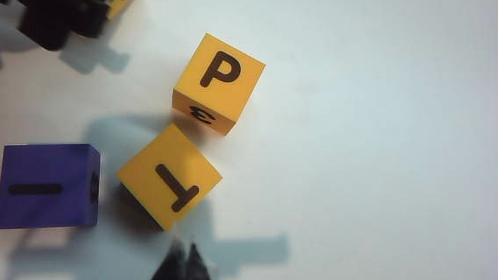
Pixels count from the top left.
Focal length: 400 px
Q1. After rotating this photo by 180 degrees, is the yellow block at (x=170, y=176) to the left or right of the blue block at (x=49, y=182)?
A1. left

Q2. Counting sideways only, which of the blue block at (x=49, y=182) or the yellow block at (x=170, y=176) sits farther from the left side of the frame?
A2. the yellow block

